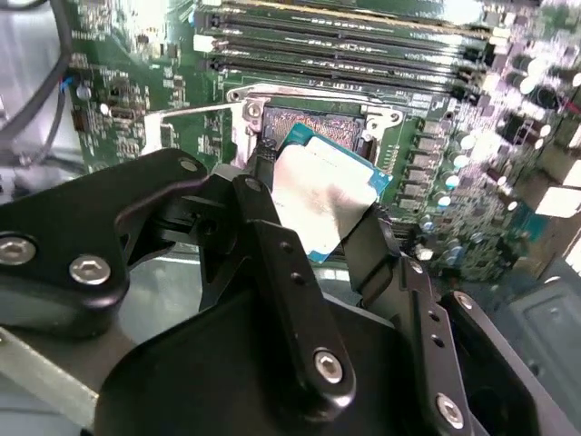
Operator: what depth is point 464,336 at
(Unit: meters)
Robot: Roughly 0.103 meters.
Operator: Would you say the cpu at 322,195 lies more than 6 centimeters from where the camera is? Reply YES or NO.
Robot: YES.
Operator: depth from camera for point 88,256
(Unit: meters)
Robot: The depth is 0.063 meters.
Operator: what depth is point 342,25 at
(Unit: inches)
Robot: It's about 7.3 inches away.
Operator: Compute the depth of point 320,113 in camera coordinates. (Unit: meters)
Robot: About 0.210 meters.
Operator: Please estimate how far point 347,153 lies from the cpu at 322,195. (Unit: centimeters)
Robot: Best guess: 1.9 centimeters.
